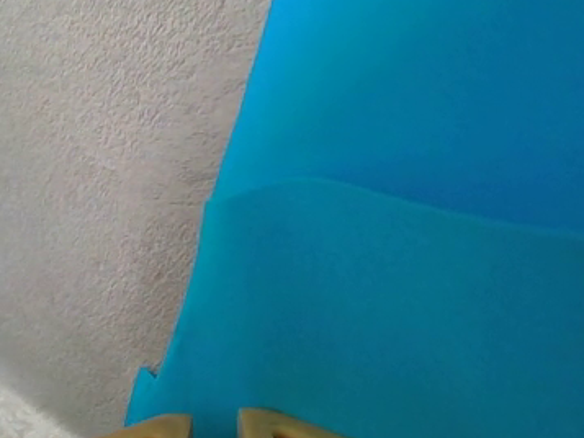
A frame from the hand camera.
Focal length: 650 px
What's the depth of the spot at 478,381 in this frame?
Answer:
Around 2.8 in.
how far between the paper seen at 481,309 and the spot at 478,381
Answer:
0.3 in
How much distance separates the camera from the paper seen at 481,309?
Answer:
It's 2.7 in away.
